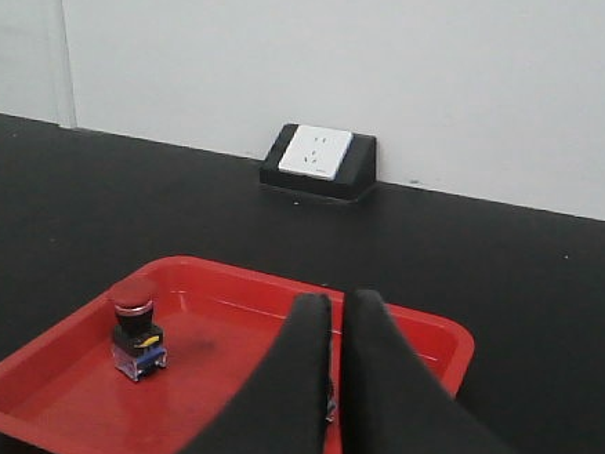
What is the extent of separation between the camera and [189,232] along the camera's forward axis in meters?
0.83

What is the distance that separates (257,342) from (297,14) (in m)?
0.52

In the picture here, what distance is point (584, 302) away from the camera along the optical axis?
686mm

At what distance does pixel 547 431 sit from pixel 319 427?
0.49m

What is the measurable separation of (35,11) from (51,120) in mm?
192

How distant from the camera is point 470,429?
3.07 inches

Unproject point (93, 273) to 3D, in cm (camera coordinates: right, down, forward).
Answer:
(-22.0, 4.9, 74.5)

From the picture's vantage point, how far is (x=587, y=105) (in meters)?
0.82

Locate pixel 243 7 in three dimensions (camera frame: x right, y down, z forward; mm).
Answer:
(-85, -320, 981)

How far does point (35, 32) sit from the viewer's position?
1.18 metres

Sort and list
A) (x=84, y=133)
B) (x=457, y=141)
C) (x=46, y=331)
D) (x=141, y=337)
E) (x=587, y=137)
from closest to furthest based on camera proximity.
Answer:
(x=141, y=337) < (x=46, y=331) < (x=587, y=137) < (x=457, y=141) < (x=84, y=133)

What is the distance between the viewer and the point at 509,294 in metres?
0.70

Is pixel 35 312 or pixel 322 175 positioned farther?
pixel 322 175

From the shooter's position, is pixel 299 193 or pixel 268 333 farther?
pixel 299 193

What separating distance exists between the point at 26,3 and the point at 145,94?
0.862 feet

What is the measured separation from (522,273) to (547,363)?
15.8 cm

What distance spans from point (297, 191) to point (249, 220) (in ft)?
0.35

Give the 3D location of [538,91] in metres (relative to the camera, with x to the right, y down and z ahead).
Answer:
(0.296, -0.170, 0.840)

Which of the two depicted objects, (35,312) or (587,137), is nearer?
(35,312)

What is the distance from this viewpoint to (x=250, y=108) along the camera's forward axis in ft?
3.42

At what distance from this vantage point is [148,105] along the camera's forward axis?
1132 mm

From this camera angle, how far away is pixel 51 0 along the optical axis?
113.2 centimetres

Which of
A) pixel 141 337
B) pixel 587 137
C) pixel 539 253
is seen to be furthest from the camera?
pixel 587 137
